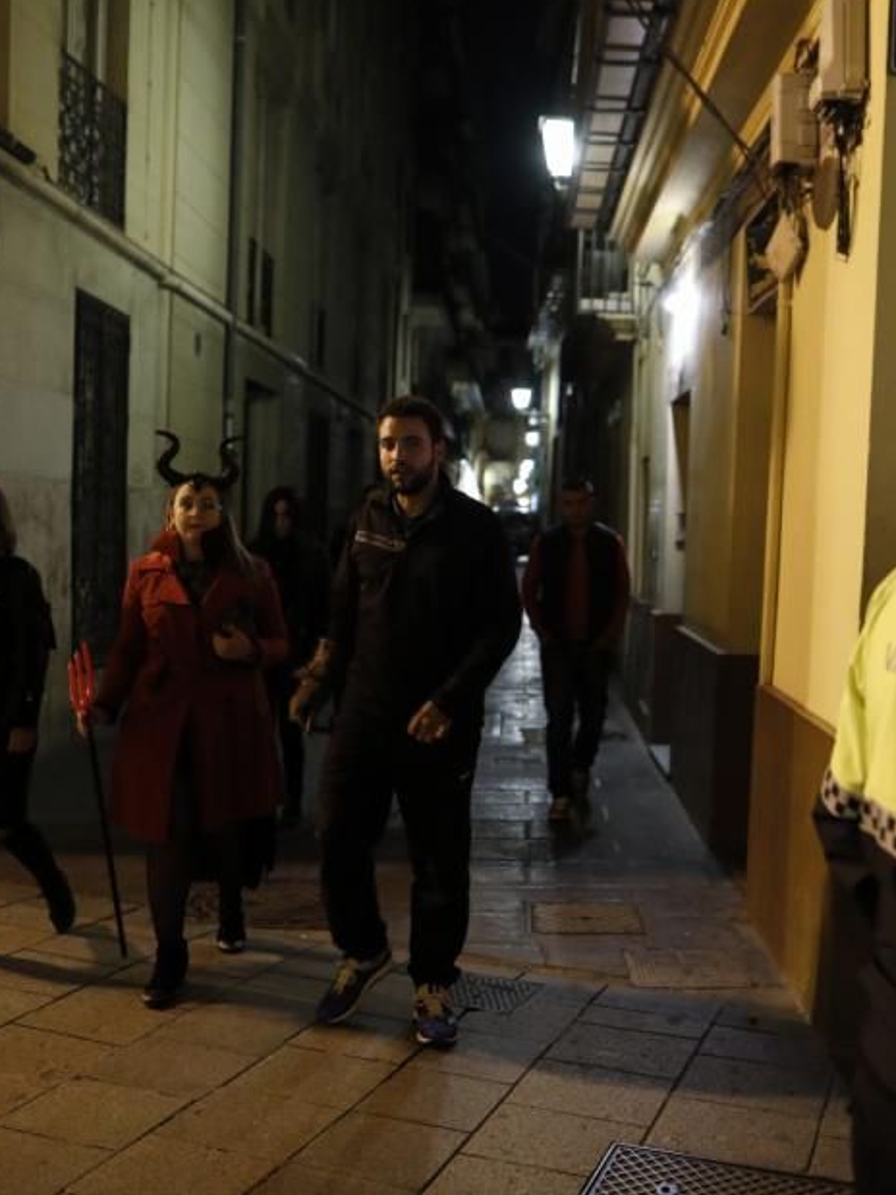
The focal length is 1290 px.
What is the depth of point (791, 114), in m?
5.102
